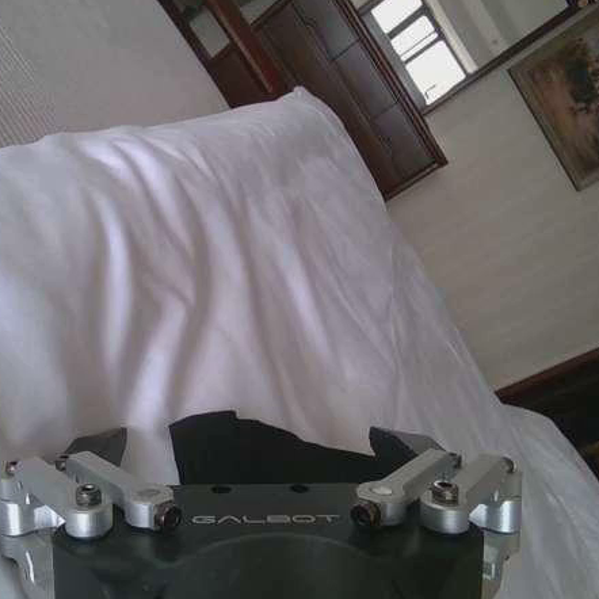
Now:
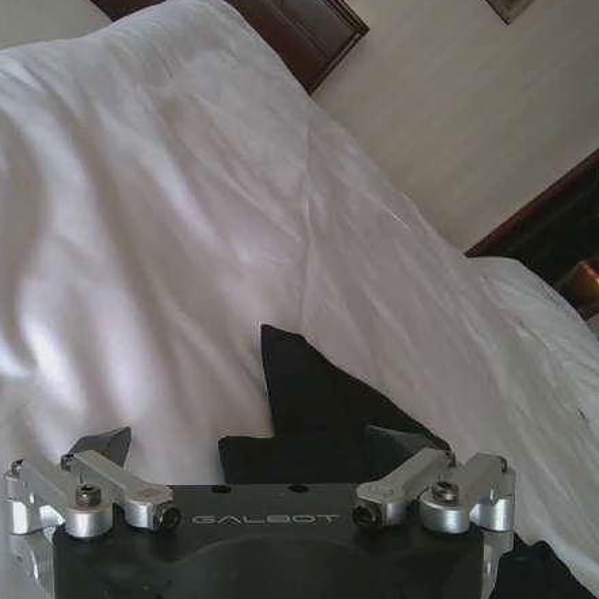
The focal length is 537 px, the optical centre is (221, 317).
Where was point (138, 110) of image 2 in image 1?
[277, 211]
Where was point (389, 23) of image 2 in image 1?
[466, 162]
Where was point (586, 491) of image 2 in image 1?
out of view
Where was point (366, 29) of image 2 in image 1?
[445, 162]
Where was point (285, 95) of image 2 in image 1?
[374, 212]
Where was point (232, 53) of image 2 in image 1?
[336, 162]
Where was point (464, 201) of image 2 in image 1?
[500, 343]
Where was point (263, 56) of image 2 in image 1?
[358, 169]
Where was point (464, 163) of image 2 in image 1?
[508, 307]
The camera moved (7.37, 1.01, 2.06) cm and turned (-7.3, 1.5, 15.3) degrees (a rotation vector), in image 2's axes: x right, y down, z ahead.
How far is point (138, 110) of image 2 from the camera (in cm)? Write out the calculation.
Match in image 1: (277, 211)
Lens distortion: small
With the camera's turn undone = (277, 211) rotated by (7.3, -1.5, -15.3) degrees = (224, 129)
Shift in x = 224 - 138 = 86 px
Pixels from centre = 224 - 221 = 3 px
Depth = (focal length * move right - pixels from centre * move ahead) / shift = (537 * 7.37 - 3 * 2.06) / 86 = (3957.69 - 6.18) / 86 = 3951.51 / 86 = 45.9 cm
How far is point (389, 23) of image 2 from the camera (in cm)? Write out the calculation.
Match in image 1: (466, 162)
Lens distortion: small
With the camera's turn undone = (466, 162) rotated by (7.3, -1.5, -15.3) degrees = (401, 26)
Shift in x = 401 - 389 = 12 px
Pixels from centre = 401 - 221 = 180 px
Depth = (focal length * move right - pixels from centre * move ahead) / shift = (537 * 7.37 - 180 * 2.06) / 12 = (3957.69 - 370.8) / 12 = 3586.89 / 12 = 298.9 cm
